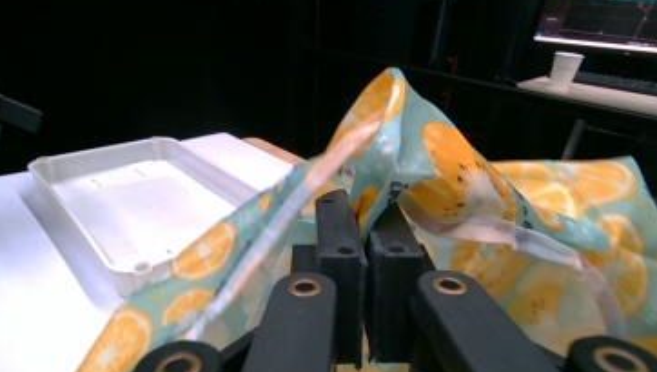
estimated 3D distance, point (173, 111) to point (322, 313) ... 1424 millimetres
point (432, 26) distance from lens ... 1966 millimetres
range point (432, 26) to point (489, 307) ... 2122 millimetres
